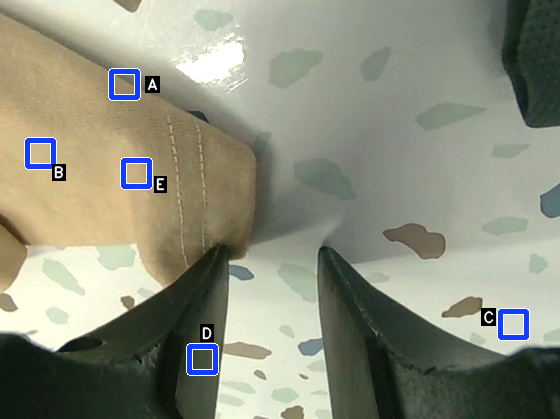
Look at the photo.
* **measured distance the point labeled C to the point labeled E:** 13 cm
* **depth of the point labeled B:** 13 cm
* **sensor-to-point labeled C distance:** 16 cm
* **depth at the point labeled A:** 12 cm
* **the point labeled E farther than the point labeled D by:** 3 cm
